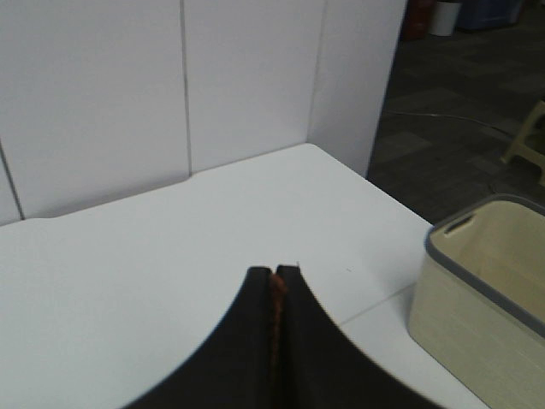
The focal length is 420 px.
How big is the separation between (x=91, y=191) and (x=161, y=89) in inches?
11.70

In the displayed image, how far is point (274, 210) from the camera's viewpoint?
3.378 ft

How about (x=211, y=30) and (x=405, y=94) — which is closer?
(x=211, y=30)

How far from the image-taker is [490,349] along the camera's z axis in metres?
0.605

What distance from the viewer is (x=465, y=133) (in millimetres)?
2927

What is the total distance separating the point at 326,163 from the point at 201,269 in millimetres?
536

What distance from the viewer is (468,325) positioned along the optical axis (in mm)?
623

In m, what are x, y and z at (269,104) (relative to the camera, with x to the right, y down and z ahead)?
(-0.007, -0.280, 1.172)

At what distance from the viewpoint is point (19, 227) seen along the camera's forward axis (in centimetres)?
94.7

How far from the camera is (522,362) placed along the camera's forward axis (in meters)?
0.566

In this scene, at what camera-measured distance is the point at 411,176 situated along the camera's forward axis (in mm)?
2453

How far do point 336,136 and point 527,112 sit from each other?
8.354ft

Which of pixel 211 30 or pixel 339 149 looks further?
pixel 339 149

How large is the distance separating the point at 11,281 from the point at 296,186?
26.27 inches

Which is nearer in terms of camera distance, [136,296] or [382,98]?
[136,296]

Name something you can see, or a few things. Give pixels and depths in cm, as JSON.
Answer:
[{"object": "towel", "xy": [275, 301], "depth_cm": 10.0}]

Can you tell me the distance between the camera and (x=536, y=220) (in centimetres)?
72.6

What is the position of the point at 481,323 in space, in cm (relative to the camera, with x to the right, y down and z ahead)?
(29.0, 16.5, 60.2)
